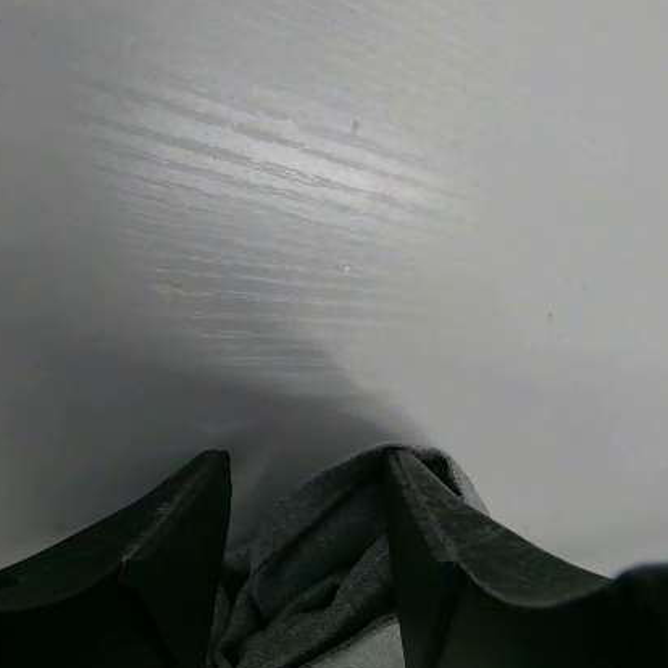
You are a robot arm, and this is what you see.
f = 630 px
Query: What depth would a depth sensor at the camera report for the grey cloth at x=304, y=651? I need it in inches. Just the number.
Result: 6
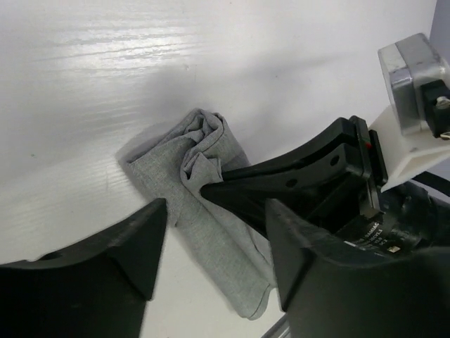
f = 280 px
Query: What depth would a depth sensor at the camera report for the grey cloth at x=188, y=158? I need it in inches. Just the number.
Result: 9
